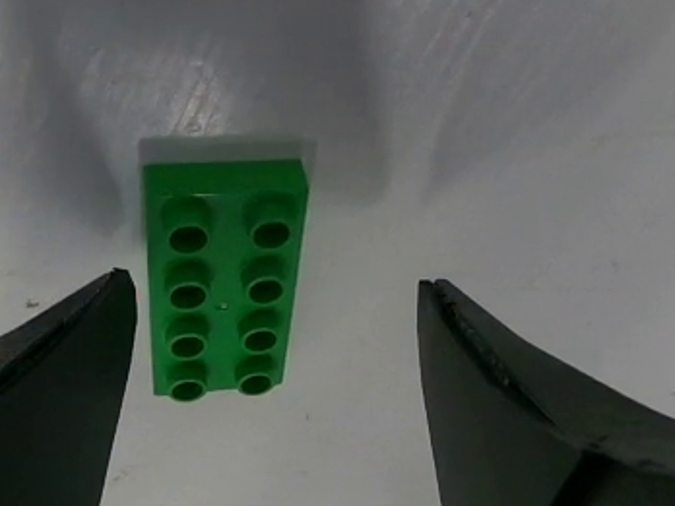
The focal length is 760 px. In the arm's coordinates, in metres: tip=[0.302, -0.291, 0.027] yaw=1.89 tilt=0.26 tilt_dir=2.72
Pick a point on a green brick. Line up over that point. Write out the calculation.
Green brick: at (225, 221)
Going straight down, the gripper lands at: (268, 260)
Offset right in the picture ≈ -0.008 m
Offset up in the picture ≈ 0.009 m
Picture right, in the arm's axes = (cos(yaw), sin(yaw)) = (cos(1.89), sin(1.89)) = (-0.314, 0.949)
Picture up, in the arm's axes = (-sin(yaw), cos(yaw)) = (-0.949, -0.314)
Move = offset right × picture right + offset up × picture up = -0.008 × (-0.314, 0.949) + 0.009 × (-0.949, -0.314) = (-0.006, -0.010) m
New position = tip + move = (0.302, -0.291) + (-0.006, -0.010) = (0.296, -0.301) m
Distance to move = √((-0.006)² + (-0.010)²) = 0.012 m
Lined up already (within 0.02 m)? 0.012 < 0.02, so yes
